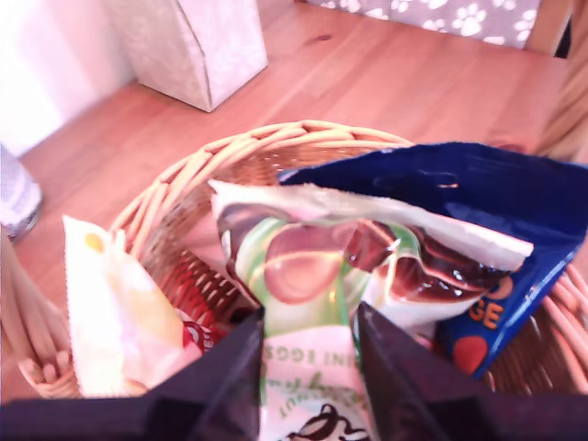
Please report how much more distance separates the camera from pixel [308, 60] than from pixel [501, 123]. Round it.
4 inches farther.
Please report how much more distance separates the camera from pixel [430, 29] than from pixel [362, 385]. Round it.
14 inches farther.
Please report how much more distance separates the camera from pixel [419, 88] than from pixel [327, 369]. Round it.
12 inches farther.
Tell me the distance from the viewpoint to pixel [237, 397]. Round it.
The depth is 4 inches.
